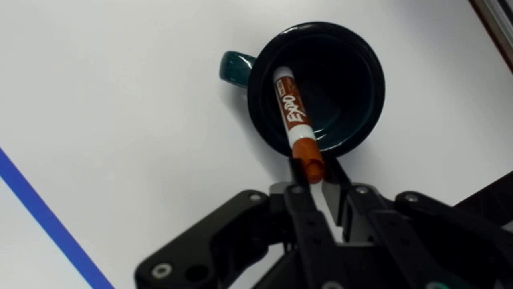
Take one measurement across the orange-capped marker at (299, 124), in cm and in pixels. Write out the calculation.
True span ≈ 1.7 cm
Edge pixels: (285, 129), (309, 121)
Span in pixels = √((309 − 285)² + (129 − 121)²) = 25 px
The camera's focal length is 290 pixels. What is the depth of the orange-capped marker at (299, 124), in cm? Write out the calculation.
Depth = focal length × true span ÷ span in pixels = 290 × 1.7 ÷ 25 = 19.7 cm
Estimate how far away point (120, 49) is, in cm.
31.0
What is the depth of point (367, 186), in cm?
13.0
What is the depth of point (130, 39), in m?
0.308
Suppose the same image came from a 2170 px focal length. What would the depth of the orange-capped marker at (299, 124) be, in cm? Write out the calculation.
Depth = focal length × true span ÷ span in pixels = 2170 × 1.7 ÷ 25 = 147.6 cm
